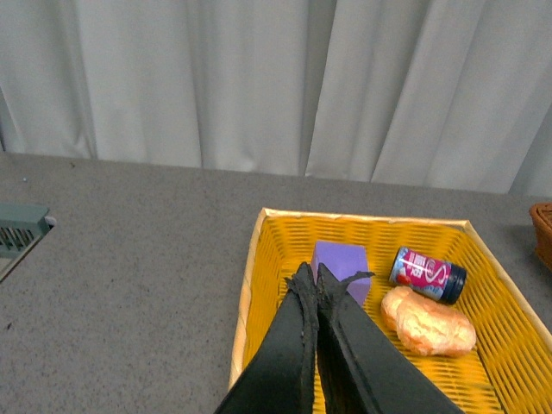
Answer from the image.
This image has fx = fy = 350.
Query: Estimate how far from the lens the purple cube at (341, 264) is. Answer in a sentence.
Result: Looking through the camera, the purple cube at (341, 264) is about 37.9 centimetres away.
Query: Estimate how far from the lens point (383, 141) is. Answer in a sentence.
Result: Looking through the camera, point (383, 141) is about 61.1 centimetres away.
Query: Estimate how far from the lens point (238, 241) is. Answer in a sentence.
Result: Looking through the camera, point (238, 241) is about 50.3 centimetres away.
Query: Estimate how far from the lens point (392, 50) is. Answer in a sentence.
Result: Looking through the camera, point (392, 50) is about 52.5 centimetres away.
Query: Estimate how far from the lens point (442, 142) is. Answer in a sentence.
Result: Looking through the camera, point (442, 142) is about 61.3 centimetres away.
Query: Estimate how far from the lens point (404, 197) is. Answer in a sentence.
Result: Looking through the camera, point (404, 197) is about 62.7 centimetres away.
